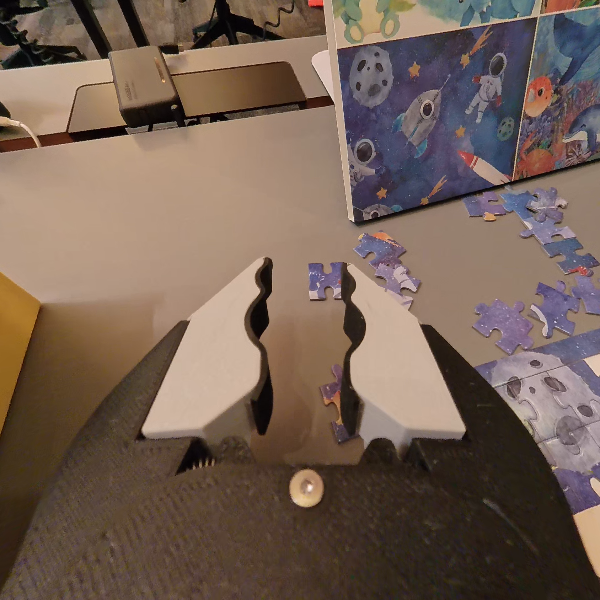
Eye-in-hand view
Depth of the spot at (467, 322) from the viewer in centimeters? Answer in JSON.
Answer: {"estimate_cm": 19.0}
Let me know the depth of the spot at (154, 119). (in centimeters) Answer in JSON.
Answer: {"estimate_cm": 31.1}
Quick one: the spot at (544, 245) or the spot at (138, 204), which is farther out from the camera? Answer in JSON.
Answer: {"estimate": "spot at (138, 204)"}
